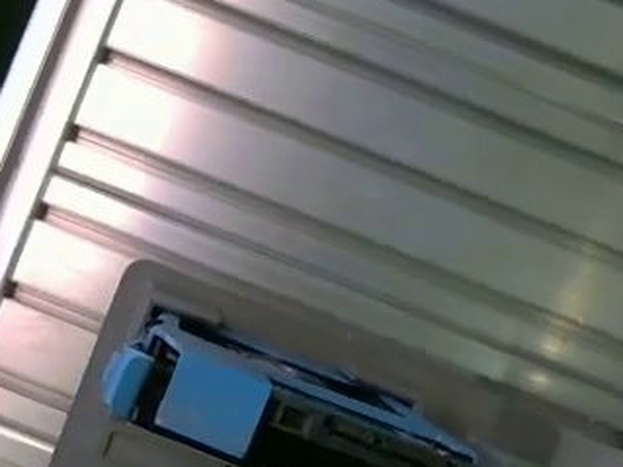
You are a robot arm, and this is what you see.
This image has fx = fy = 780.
**Question:** Compared with the point at (432, 317), is the blue carrier bracket near (213, 399) closer to the camera? Return JSON.
**Answer:** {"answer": true}

**Question:** Find the distance between the point at (543, 92) and the camera. In centimetres, please. Return JSON.
**Answer:** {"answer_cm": 38.7}

**Question:** Looking at this photo, is the point at (364, 413) farther from the camera than the point at (338, 249)? Return JSON.
**Answer:** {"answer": false}

**Question:** Quick sanity check: the point at (444, 86) more than 20 centimeters out from the camera? Return JSON.
**Answer:** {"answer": true}

**Question:** So how far away from us is the point at (440, 184) in this picture, in centimetres? Return JSON.
**Answer:** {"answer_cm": 37.9}

**Question:** how far apart the blue carrier bracket near (213, 399) and the point at (543, 92)
In centimetres, please. Return JSON.
**Answer:** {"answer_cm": 25.3}

**Question:** From this vantage point, how far off is the point at (438, 385), in centimetres? Return JSON.
**Answer:** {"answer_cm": 37.4}

**Question:** Say how far the point at (440, 184) is from the point at (438, 385). In centimetres, please. Return JSON.
**Answer:** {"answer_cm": 9.5}

